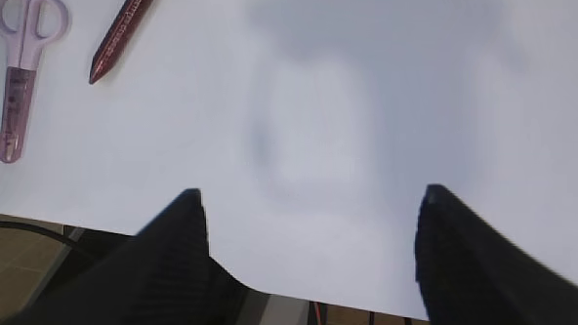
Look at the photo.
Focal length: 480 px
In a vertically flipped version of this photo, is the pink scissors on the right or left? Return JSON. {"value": "left"}
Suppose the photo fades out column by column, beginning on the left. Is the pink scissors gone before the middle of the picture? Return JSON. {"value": "yes"}
